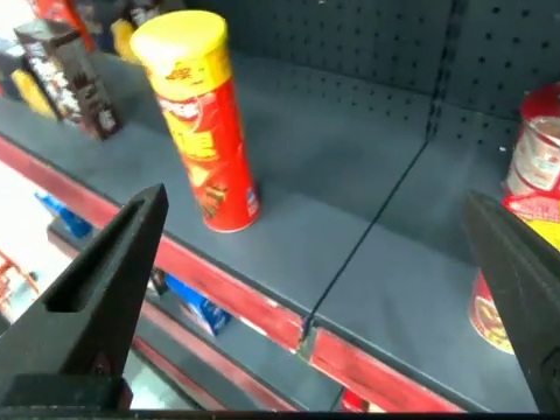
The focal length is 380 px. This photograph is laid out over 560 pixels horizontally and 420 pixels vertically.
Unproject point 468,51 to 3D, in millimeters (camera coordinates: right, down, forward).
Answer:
(202, -170, 407)

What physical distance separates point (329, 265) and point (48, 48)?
0.417 metres

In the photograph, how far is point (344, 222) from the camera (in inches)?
16.28

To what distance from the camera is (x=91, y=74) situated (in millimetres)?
503

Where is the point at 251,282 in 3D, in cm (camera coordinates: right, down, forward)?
(-2.8, 7.2, 38.1)

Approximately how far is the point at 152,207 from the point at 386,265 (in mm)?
305

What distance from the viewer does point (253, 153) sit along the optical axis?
50.7 cm

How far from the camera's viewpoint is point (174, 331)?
845 millimetres

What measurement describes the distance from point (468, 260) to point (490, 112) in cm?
18.7

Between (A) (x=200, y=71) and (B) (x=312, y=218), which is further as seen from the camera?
(B) (x=312, y=218)

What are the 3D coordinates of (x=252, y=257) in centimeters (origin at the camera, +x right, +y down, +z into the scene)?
(-2.8, 4.9, 39.7)

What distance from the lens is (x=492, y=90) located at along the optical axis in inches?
16.52

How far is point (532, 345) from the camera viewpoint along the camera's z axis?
3.33 inches

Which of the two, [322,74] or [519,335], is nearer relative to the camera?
[519,335]

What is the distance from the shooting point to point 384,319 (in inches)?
13.26

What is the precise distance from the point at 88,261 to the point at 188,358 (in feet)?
3.649

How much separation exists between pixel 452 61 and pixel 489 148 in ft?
0.381

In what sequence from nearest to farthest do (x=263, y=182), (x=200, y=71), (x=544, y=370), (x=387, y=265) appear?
(x=544, y=370) → (x=200, y=71) → (x=387, y=265) → (x=263, y=182)

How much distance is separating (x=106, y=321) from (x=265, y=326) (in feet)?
1.032

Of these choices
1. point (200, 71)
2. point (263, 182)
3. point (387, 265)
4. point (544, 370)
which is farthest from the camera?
point (263, 182)

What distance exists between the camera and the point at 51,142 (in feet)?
1.914

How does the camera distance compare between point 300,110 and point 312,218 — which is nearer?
point 312,218

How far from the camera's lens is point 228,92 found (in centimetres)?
31.0
